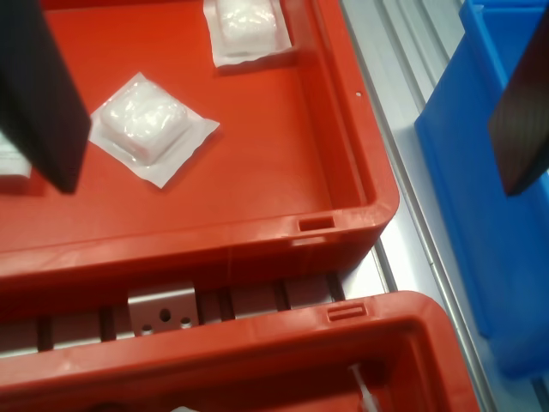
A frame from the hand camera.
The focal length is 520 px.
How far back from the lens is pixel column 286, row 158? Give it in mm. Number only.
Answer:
422
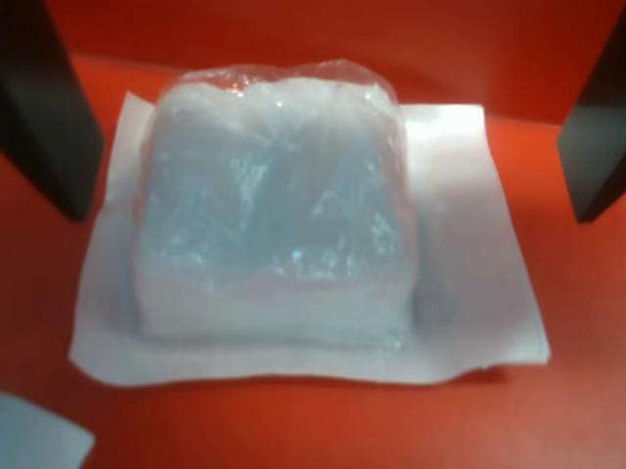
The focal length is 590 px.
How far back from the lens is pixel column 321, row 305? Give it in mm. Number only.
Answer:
104
